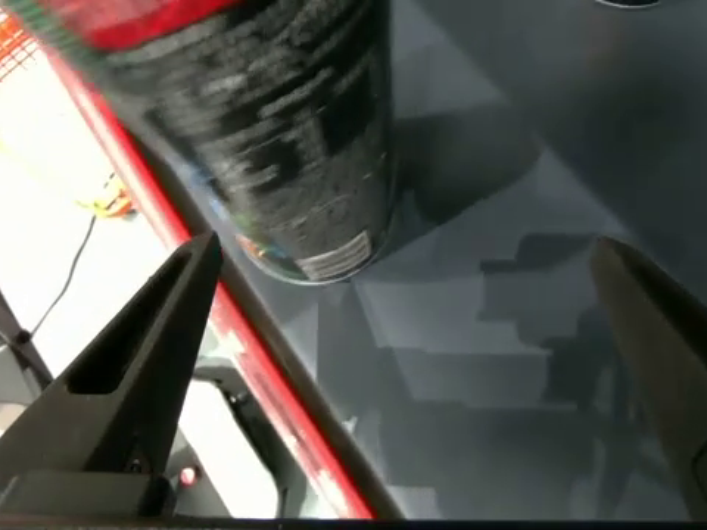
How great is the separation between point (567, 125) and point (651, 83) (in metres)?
0.045

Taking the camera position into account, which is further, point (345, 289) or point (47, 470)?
point (345, 289)

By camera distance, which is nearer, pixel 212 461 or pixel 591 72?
pixel 591 72

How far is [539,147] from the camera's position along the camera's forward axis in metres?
0.216

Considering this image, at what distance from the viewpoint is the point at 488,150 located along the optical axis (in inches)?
8.59

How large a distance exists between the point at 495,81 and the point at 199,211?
0.152m

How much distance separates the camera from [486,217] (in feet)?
0.693

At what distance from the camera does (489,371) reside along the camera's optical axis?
0.196 m

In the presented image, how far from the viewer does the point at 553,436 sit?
18.6 cm

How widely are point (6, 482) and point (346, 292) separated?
6.02 inches

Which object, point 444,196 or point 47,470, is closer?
point 47,470

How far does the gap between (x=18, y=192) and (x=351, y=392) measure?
1.308m

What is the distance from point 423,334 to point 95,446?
15.0 cm

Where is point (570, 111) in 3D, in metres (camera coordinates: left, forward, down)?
(-0.101, 0.218, -0.072)

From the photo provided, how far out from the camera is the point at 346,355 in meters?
0.204

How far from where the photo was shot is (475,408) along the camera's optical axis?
19.2cm

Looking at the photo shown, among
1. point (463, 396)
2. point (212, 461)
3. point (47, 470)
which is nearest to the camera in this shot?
point (47, 470)

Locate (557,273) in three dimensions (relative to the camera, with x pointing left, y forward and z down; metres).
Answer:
(-0.088, 0.202, 0.003)

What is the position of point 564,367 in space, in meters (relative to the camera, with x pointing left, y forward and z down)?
(-0.087, 0.193, 0.042)

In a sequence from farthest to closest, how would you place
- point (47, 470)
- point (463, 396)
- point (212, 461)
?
1. point (212, 461)
2. point (463, 396)
3. point (47, 470)

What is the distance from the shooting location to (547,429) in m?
0.188

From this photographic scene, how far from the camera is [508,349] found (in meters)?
0.197

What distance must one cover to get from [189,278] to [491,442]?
14.1 centimetres
